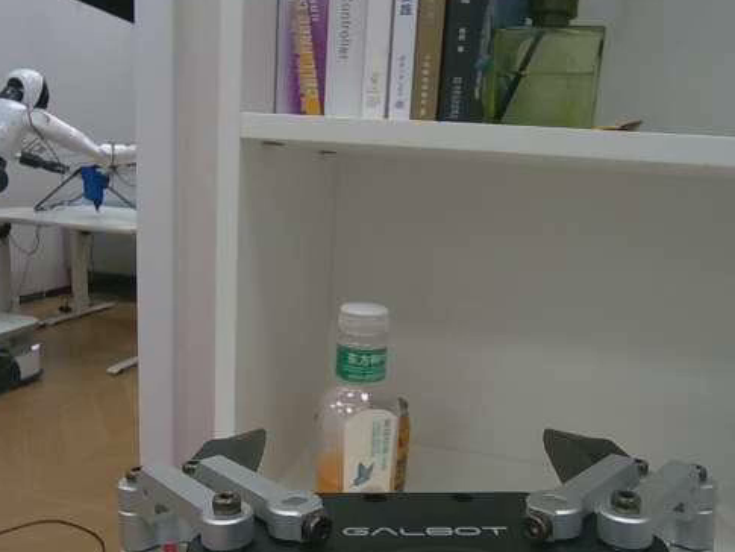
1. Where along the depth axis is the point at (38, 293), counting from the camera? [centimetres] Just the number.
415.1
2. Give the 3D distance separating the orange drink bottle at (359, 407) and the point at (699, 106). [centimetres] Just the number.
43.6
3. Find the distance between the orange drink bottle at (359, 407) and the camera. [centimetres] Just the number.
46.1
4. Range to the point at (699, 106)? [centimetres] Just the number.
57.5
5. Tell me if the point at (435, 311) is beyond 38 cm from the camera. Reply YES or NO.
YES
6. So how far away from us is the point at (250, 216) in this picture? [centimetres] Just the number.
47.3
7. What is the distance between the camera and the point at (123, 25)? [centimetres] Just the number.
486.3
